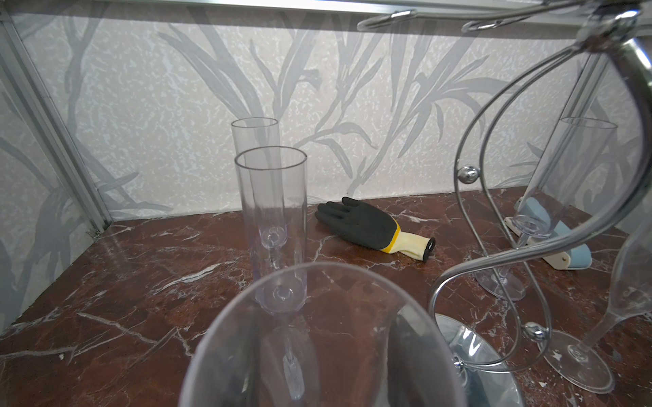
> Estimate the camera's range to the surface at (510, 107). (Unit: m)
0.605 meters
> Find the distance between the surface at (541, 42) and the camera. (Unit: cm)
53.9 centimeters
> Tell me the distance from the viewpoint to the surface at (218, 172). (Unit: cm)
54.2 centimeters
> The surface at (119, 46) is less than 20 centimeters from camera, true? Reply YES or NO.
NO
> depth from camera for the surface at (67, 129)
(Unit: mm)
445 millimeters
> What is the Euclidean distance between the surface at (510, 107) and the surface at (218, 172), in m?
0.766 meters
